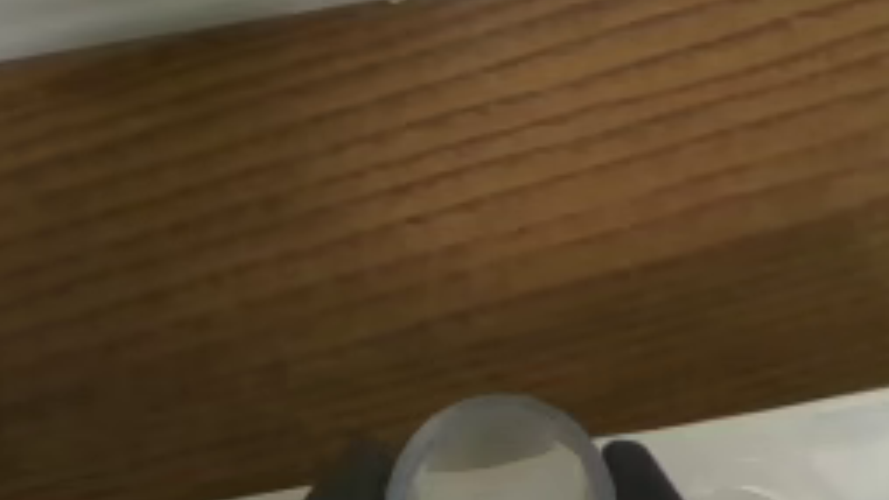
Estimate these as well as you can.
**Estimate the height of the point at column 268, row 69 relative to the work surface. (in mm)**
roughly 0 millimetres

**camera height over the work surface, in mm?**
roughly 214 millimetres

